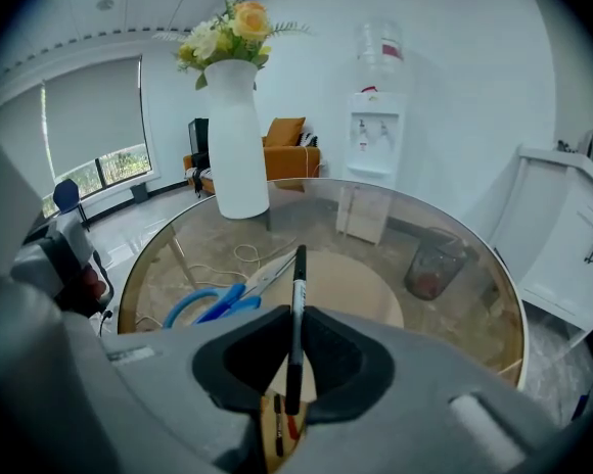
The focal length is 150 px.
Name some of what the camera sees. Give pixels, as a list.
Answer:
- blue-handled scissors [213, 301]
- black marker [299, 292]

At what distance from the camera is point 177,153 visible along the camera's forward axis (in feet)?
6.997

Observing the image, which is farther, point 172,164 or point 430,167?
point 172,164

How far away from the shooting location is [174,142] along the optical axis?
201.1 centimetres

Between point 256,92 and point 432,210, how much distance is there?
6.509 feet

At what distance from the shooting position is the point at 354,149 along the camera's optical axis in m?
0.755

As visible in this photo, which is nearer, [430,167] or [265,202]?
[265,202]

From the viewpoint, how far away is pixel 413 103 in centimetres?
60.4

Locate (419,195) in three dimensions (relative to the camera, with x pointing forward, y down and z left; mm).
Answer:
(853, -271, -832)

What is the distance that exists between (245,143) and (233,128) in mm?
28

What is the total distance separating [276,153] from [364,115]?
1.849ft

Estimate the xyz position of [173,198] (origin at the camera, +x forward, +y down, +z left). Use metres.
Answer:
(1.874, -0.541, 1.807)

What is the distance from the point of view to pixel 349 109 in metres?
0.644

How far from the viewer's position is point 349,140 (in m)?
0.742

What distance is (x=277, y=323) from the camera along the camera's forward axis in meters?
0.093

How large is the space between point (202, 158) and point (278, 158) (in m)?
1.042

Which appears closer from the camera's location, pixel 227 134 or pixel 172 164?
pixel 227 134

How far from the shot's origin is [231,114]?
171 millimetres
